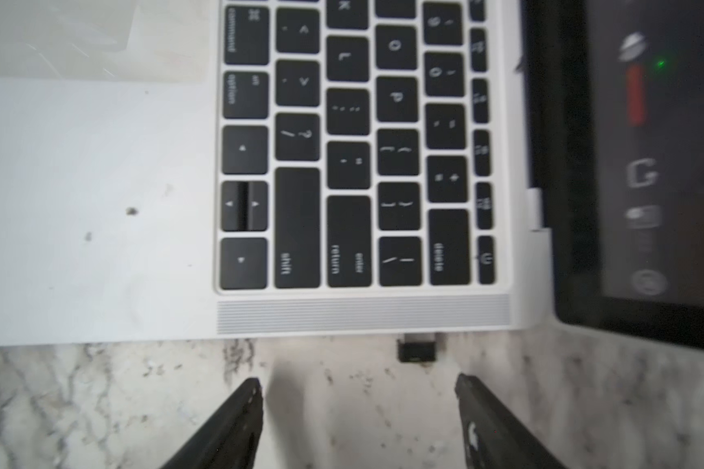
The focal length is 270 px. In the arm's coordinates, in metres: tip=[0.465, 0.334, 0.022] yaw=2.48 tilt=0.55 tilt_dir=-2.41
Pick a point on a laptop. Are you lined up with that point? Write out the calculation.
Laptop: pixel (253, 167)
Where the gripper would land: (353, 384)
Gap right in the image ~ -0.038 m
Gap up in the image ~ 0.075 m
Image right, in the arm's axes = (cos(yaw), sin(yaw)) = (cos(2.48), sin(2.48)) = (-0.789, 0.614)
Image up, in the arm's axes = (-sin(yaw), cos(yaw)) = (-0.614, -0.789)
Move = gap right * image right + gap up * image up = -0.038 * (-0.789, 0.614) + 0.075 * (-0.614, -0.789) = (-0.016, -0.083) m
Goal = tip + move = (0.465, 0.334) + (-0.016, -0.083) = (0.449, 0.251) m
Distance to move = sqrt((-0.016)**2 + (-0.083)**2) = 0.085 m
Lined up (within 0.02 m)? 0.085 >= 0.02, so no
